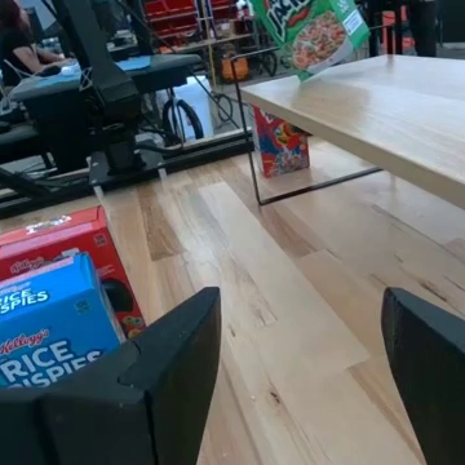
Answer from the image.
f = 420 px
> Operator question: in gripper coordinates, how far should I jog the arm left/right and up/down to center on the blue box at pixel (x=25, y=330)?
left by 129 mm and down by 59 mm
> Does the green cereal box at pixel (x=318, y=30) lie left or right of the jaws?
right
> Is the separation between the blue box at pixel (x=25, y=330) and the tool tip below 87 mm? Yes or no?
no
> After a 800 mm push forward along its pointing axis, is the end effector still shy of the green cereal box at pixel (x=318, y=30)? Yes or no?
no
